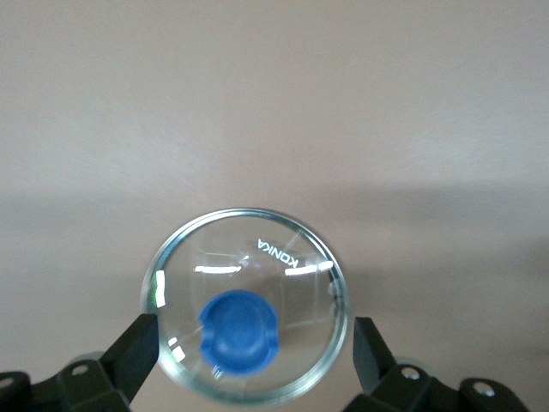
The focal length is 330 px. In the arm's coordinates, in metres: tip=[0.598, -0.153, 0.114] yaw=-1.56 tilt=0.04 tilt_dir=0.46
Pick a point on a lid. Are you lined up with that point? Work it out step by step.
Lid: pixel (241, 325)
Where the gripper would land: (267, 276)
Error right in the picture ≈ -0.016 m
Error up in the picture ≈ -0.024 m
Picture right, in the arm's axes = (cos(yaw), sin(yaw)) = (cos(-1.56), sin(-1.56)) = (0.011, -1.000)
Picture up, in the arm's axes = (-sin(yaw), cos(yaw)) = (1.000, 0.011)
Move = error right * picture right + error up * picture up = -0.016 * (0.011, -1.000) + (-0.024) * (1.000, 0.011) = (-0.024, 0.016) m
Goal = tip + move = (0.598, -0.153) + (-0.024, 0.016) = (0.574, -0.137) m
Length of the move = sqrt((-0.024)^2 + 0.016^2) = 0.029 m
Lined up (within 0.02 m)? 0.029 >= 0.02, so no
